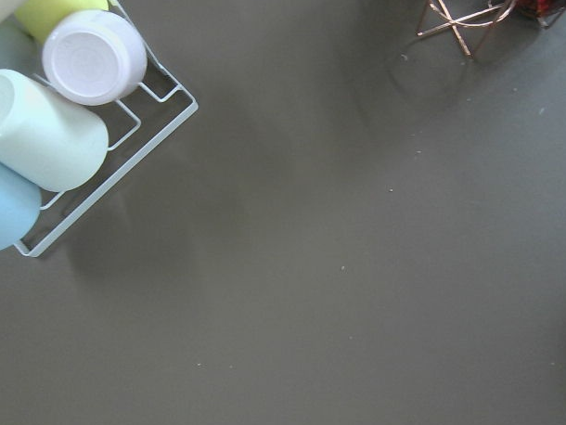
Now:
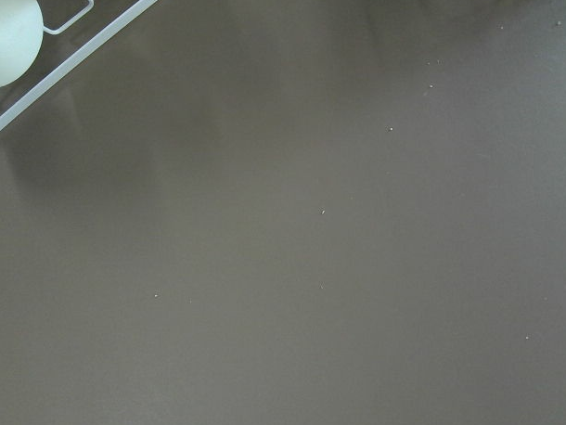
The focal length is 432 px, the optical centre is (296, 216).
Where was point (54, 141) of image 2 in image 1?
[108, 235]
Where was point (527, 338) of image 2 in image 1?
[557, 365]
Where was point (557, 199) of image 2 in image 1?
[551, 232]
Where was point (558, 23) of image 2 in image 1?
[514, 90]
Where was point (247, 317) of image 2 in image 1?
[286, 376]
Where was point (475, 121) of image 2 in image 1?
[462, 174]
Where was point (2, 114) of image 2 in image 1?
[66, 218]
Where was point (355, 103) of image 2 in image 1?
[358, 173]
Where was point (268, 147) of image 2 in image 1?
[289, 218]
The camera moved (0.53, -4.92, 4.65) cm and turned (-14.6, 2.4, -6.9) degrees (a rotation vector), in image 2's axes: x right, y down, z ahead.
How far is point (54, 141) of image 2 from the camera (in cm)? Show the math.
Same point in image 1: (108, 235)
Lens distortion: small
Corrected for the turn = (108, 235) rotated by (14.6, -2.4, 6.9) degrees = (86, 98)
Shift in y = 98 - 141 = -43 px
Pixels from centre = 98 - 216 = -118 px
Depth = (focal length · move down - pixels from centre · move ahead) / shift = (432 · (-4.92) - (-118) · 4.65) / (-43) = (-2125.44 - (-548.7)) / (-43) = -1576.74 / (-43) = 36.7 cm
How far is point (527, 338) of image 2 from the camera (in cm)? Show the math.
Same point in image 1: (557, 365)
Lens distortion: small
Corrected for the turn = (557, 365) rotated by (14.6, -2.4, 6.9) degrees = (507, 274)
Shift in y = 274 - 338 = -64 px
Pixels from centre = 274 - 216 = 58 px
Depth = (focal length · move down - pixels from centre · move ahead) / shift = (432 · (-4.92) - 58 · 4.65) / (-64) = (-2125.44 - 269.7) / (-64) = -2395.14 / (-64) = 37.4 cm
